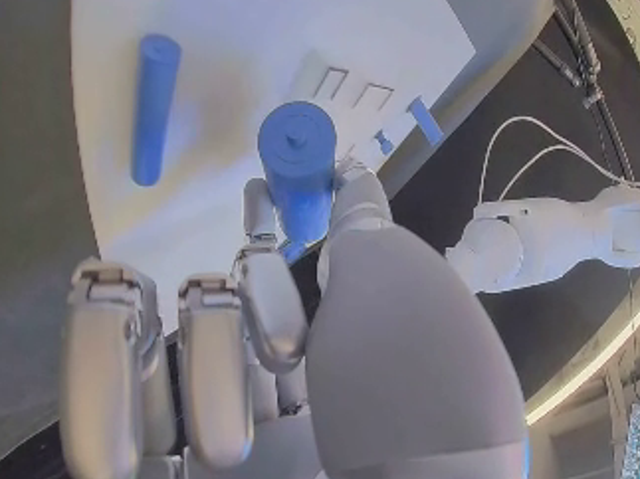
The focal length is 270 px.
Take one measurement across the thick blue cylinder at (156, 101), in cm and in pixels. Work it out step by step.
Actual size ≈ 4.9 cm
Edge pixels: (151, 185), (161, 35)
Size in pixels = √((161 - 151)² + (185 - 35)²) = 150 px
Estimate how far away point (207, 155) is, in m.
0.135
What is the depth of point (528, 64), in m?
0.508
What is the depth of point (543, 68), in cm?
48.6
